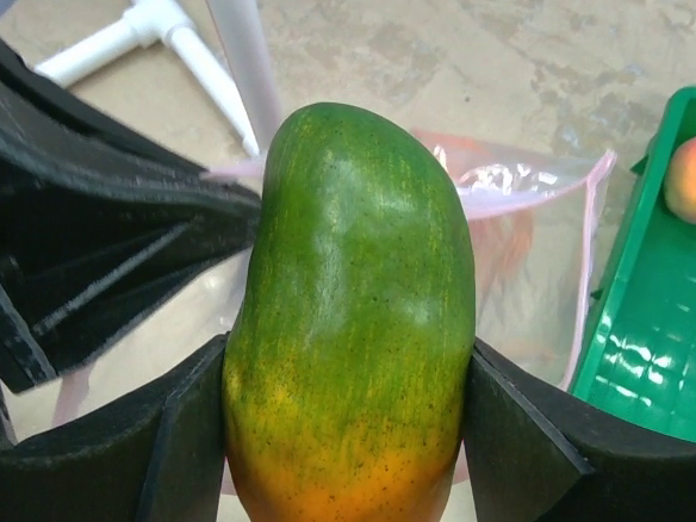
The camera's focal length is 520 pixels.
The distance from the camera to the surface at x=285, y=367 is 4.4 in.
The distance from the camera to the surface at x=550, y=138 is 18.4 in.
The z-distance from the camera to the surface at x=635, y=440 is 2.9 in.
Between the surface at x=203, y=503 and the surface at x=248, y=155, the one closer to the camera is the surface at x=203, y=503.
From where the picture was taken, the surface at x=474, y=160 is about 17.8 in away.
